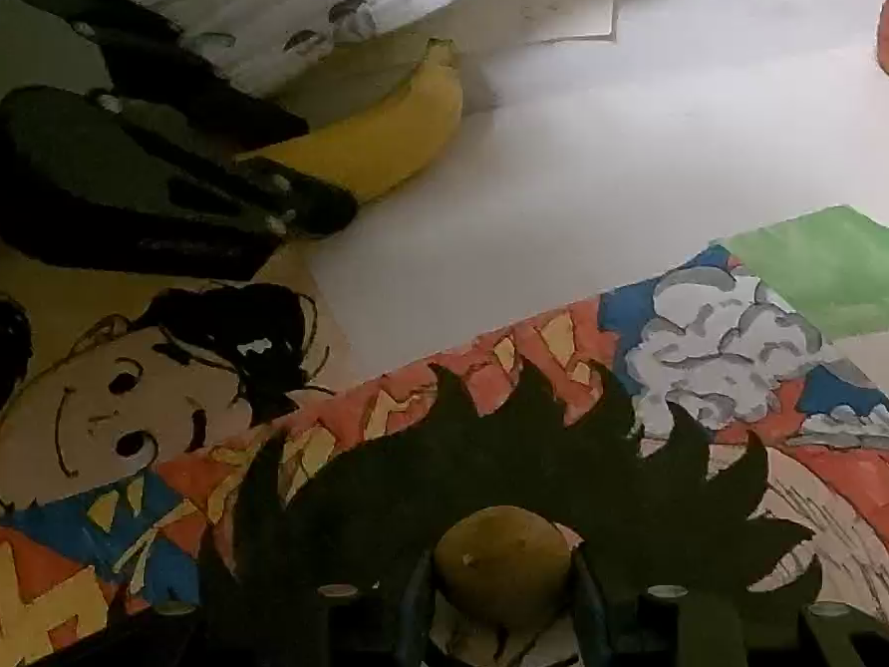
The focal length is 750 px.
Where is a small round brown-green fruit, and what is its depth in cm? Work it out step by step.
Pixel: (501, 561)
Endpoints: (480, 621), (525, 509)
Size in pixels = √((525 − 480)² + (621 − 509)²) = 121 px
True size ≈ 2.3 cm
Distance from the camera = focal length × true size / size in pixels = 750 × 2.3 / 121 = 14.3 cm
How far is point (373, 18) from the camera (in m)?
0.24
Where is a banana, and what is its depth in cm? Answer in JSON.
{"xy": [385, 144], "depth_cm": 26.4}
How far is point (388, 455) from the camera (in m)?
0.20
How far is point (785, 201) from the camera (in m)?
0.26
